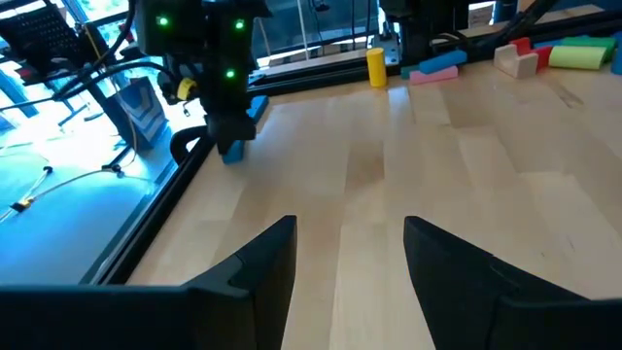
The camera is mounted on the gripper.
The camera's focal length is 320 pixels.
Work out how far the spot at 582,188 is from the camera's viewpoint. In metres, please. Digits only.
0.295

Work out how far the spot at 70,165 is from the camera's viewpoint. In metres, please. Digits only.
2.656

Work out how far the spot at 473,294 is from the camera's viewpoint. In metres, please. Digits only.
0.066

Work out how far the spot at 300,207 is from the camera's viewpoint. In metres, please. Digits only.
0.369

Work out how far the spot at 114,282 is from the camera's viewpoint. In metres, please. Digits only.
0.333

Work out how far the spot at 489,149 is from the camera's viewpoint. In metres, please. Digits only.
0.366

